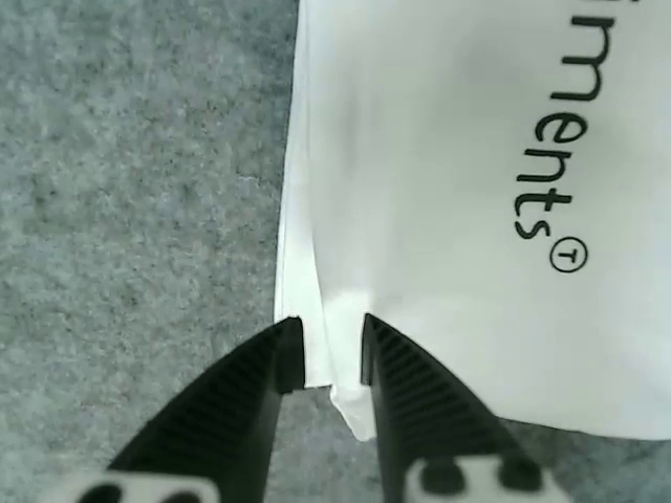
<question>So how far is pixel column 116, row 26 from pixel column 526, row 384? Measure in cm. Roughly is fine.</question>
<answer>Roughly 17 cm</answer>
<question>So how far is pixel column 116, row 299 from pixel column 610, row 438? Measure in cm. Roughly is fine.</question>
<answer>Roughly 20 cm</answer>
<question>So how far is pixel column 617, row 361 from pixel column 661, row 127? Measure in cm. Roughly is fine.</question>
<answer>Roughly 7 cm</answer>
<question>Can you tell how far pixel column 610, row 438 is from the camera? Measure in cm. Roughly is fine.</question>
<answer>Roughly 20 cm</answer>
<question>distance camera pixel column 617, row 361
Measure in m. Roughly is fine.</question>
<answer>Roughly 0.16 m</answer>
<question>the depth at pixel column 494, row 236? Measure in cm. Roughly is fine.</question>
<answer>Roughly 14 cm</answer>
